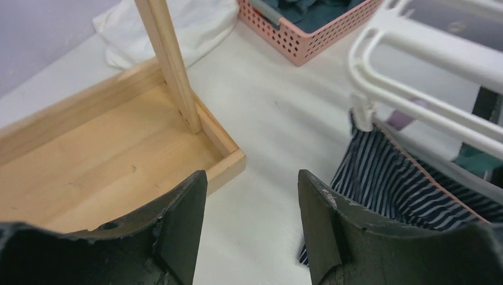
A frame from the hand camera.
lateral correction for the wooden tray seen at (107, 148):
Left
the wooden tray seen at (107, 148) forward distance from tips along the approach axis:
167 mm
